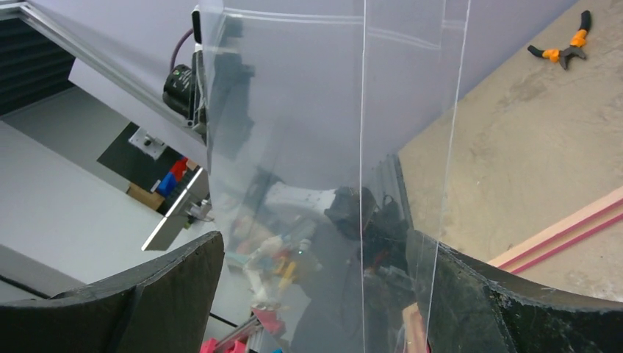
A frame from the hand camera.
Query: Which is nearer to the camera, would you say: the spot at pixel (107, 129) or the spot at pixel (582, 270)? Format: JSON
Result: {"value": "spot at pixel (582, 270)"}
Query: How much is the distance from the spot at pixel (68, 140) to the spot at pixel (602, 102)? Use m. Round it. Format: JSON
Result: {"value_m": 3.6}
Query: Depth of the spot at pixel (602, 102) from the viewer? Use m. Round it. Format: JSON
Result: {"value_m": 0.4}
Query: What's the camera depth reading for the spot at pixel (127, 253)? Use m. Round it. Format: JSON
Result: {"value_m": 2.5}
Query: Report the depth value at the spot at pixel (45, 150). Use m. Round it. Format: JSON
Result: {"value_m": 2.6}
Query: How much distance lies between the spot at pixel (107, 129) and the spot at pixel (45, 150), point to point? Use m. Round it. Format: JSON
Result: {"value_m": 0.7}
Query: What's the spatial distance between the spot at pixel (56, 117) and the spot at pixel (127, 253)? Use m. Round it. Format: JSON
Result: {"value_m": 1.6}
